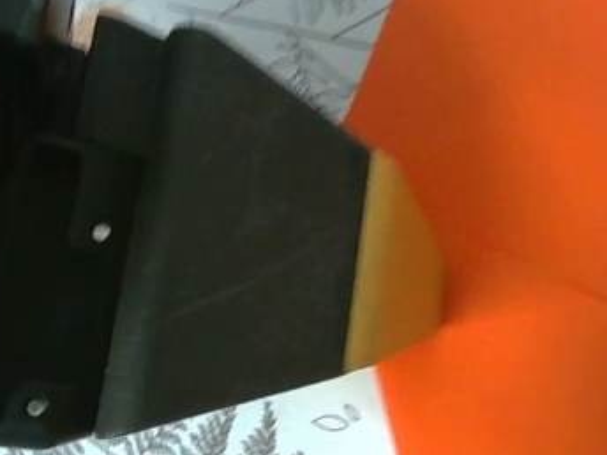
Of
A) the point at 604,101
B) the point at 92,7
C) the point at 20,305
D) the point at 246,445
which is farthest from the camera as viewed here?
the point at 92,7

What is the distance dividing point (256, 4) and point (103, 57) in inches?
3.59

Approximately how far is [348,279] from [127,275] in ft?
0.108

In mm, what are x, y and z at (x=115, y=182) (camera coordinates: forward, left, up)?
(100, 26, 6)

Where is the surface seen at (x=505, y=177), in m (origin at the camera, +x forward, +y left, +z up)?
(0.136, -0.040, 0.010)

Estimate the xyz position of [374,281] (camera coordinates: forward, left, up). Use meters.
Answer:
(0.109, -0.011, -0.009)

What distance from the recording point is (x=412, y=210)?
12.0cm

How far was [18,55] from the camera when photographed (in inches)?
3.06

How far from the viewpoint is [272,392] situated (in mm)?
100

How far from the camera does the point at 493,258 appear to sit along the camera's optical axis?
0.135m

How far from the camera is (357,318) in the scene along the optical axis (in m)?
0.107

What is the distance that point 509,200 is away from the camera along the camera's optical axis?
135 millimetres

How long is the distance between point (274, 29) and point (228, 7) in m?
0.019

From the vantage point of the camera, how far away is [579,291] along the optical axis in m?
0.124

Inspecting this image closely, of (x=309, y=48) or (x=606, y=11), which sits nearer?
(x=606, y=11)

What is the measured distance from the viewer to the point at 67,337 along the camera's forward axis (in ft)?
0.318

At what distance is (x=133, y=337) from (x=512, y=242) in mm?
75

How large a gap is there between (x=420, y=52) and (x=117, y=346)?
9.4 centimetres

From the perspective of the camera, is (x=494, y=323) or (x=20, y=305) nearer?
(x=20, y=305)

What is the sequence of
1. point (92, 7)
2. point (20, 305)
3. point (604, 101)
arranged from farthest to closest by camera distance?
point (92, 7) > point (604, 101) > point (20, 305)

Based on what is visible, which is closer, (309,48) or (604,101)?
(604,101)

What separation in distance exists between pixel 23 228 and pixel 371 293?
0.051 m

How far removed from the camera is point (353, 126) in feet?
0.526
